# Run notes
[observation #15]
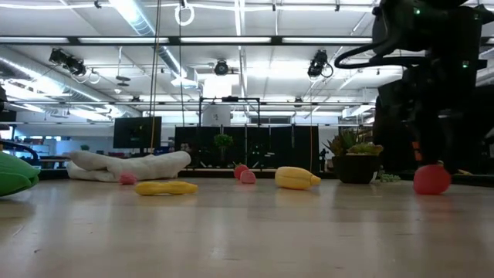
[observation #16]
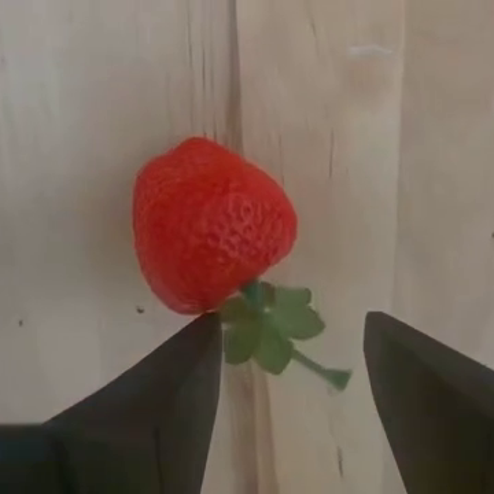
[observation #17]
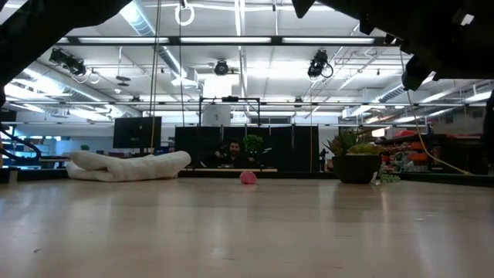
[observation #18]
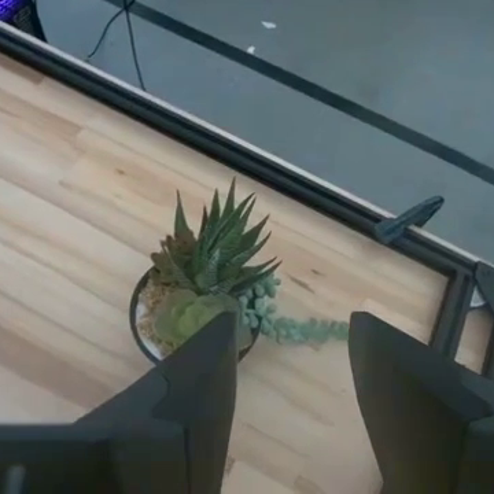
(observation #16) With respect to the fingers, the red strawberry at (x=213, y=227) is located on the left.
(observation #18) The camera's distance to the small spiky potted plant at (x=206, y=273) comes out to 327 millimetres.
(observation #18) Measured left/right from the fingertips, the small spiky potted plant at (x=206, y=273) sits 48 millimetres to the left.
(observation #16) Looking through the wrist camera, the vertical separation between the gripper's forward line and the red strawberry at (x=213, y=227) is 26 millimetres up.
